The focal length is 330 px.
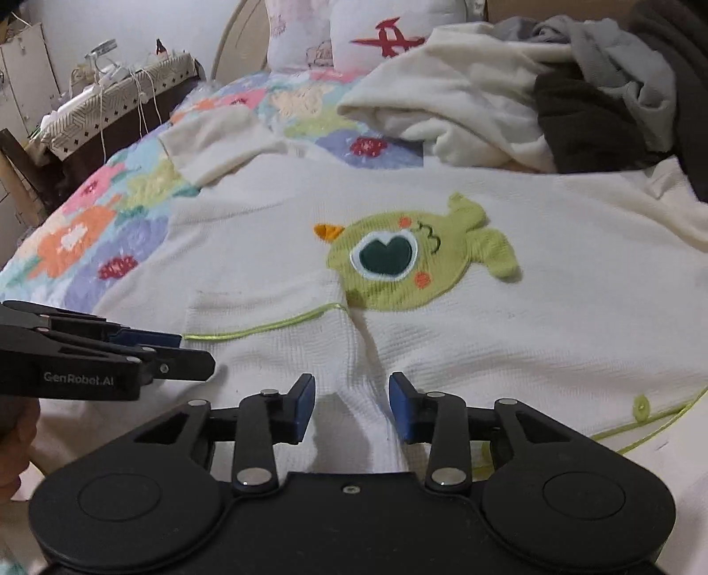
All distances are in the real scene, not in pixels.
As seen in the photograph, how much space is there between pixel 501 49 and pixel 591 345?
370 millimetres

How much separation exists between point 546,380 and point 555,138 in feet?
0.960

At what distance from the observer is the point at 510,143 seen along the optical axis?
0.961 ft

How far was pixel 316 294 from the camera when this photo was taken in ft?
0.657

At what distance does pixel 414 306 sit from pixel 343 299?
4.2 cm

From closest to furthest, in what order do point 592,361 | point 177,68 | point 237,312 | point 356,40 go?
point 592,361 → point 237,312 → point 356,40 → point 177,68

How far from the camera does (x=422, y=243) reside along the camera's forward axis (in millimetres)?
225

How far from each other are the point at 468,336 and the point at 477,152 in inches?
8.82

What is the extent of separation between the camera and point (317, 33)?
617 millimetres

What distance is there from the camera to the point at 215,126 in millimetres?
436

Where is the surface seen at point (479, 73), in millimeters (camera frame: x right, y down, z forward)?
(159, -291, 307)

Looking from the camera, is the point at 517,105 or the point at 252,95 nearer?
the point at 517,105

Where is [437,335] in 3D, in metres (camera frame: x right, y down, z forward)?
(0.047, 0.014, 0.175)

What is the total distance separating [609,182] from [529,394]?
0.859ft

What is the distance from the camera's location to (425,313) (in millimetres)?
187

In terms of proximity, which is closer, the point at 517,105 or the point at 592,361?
the point at 592,361

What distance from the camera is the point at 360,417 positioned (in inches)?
5.52

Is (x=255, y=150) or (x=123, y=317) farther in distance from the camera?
(x=255, y=150)

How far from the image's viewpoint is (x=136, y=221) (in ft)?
1.114

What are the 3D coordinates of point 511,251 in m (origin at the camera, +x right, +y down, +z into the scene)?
(0.107, -0.039, 0.199)

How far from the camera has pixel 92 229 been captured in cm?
35.0

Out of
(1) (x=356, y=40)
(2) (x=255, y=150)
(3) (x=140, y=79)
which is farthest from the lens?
(3) (x=140, y=79)

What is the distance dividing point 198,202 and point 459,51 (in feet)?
1.179
